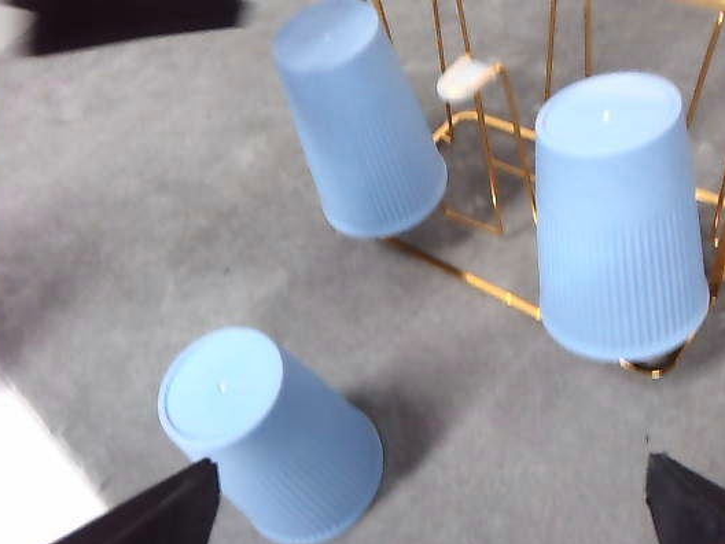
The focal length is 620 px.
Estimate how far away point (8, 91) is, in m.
0.645
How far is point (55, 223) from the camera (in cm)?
51.5
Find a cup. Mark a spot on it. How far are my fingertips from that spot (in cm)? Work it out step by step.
Where the fingertips would meet: pixel (437, 476), depth ≈ 12.3 cm
Cup: pixel (624, 287), depth ≈ 26.8 cm
Forward = object depth - fingertip depth = 26.8 - 12.3 = 14.5 cm
Right of the fingertips ≈ 8.2 cm
Down from the fingertips ≈ -4.7 cm
Total distance = sqrt(forward^2 + right^2 + down^2) = sqrt(14.5^2 + 8.2^2 + (-4.7)^2) = 17.3 cm
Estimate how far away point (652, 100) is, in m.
0.242
